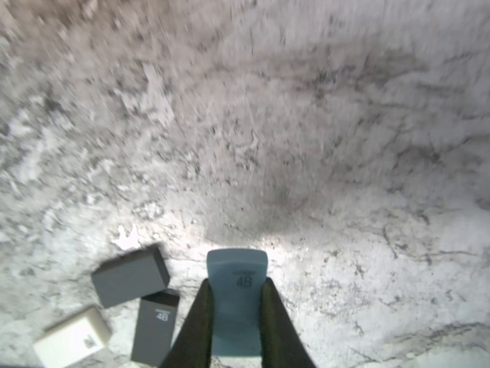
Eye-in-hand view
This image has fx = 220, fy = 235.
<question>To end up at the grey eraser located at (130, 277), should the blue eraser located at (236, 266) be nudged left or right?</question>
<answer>left</answer>
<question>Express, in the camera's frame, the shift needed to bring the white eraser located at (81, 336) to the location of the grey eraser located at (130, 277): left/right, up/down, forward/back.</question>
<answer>right by 1.4 inches; up by 1.6 inches; back by 0.3 inches</answer>
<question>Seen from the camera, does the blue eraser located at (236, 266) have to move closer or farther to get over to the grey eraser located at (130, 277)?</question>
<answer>farther</answer>
